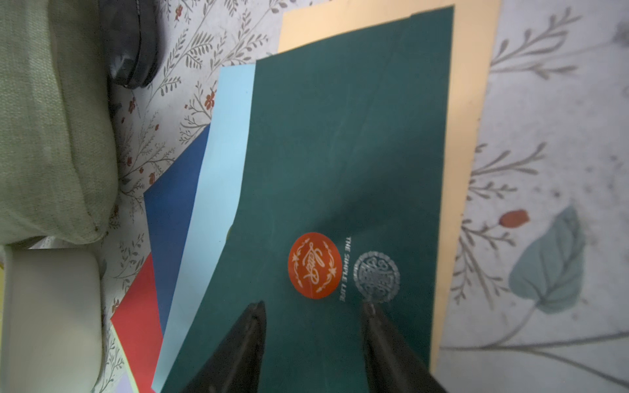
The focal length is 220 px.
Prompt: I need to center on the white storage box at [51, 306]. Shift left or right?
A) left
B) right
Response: A

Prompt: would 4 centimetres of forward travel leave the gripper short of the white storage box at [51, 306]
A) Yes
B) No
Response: A

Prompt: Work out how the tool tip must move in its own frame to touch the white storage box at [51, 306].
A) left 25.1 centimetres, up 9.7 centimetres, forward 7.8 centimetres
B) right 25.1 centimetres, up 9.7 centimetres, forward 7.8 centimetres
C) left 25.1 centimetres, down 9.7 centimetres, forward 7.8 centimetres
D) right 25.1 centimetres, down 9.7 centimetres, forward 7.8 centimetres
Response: C

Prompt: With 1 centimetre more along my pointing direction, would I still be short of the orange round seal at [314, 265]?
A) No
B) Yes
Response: B

